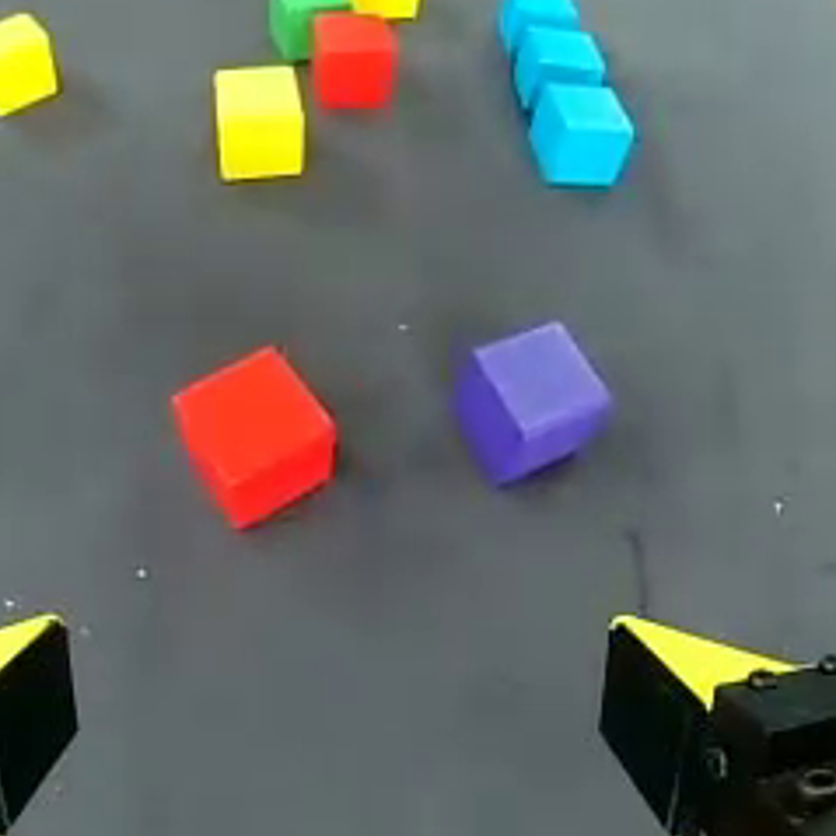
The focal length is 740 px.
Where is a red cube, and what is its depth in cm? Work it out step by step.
Pixel: (253, 428)
Endpoints: (197, 470), (315, 401)
Size in pixels = √((315 − 197)² + (470 − 401)²) = 137 px
Physical size ≈ 3.3 cm
Distance from the camera = focal length × physical size ÷ size in pixels = 740 × 3.3 ÷ 137 = 17.8 cm
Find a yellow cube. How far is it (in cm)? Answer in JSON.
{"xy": [12, 54], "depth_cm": 26.5}
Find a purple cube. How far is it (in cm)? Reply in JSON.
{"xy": [533, 397], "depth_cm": 18.7}
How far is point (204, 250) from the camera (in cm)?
24.8
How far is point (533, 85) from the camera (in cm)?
29.6
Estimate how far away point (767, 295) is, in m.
0.256
